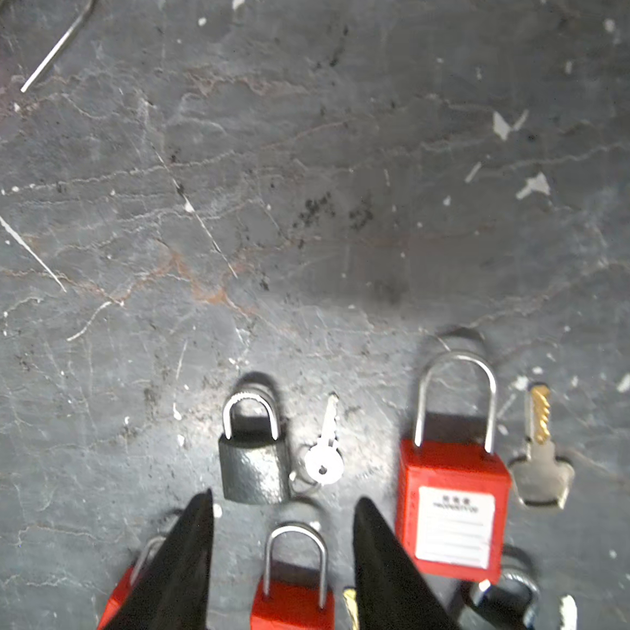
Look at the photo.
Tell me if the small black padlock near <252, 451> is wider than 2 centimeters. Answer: Yes
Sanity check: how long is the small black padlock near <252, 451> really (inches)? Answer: 2.0 inches end to end.
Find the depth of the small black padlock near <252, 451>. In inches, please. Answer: The small black padlock near <252, 451> sits about 6.5 inches away.
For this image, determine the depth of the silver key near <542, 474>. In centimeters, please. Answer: Close to 15.3 centimeters.
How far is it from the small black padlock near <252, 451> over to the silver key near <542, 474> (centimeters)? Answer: Around 12.3 centimeters, point to point.
